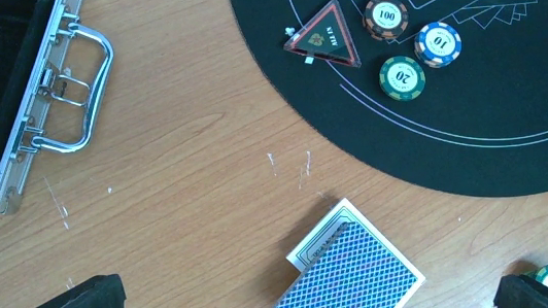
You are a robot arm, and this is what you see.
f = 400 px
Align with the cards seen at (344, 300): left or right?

Confirmed: right.

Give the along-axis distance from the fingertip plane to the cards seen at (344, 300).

The cards seen at (344, 300) is 142 mm ahead.

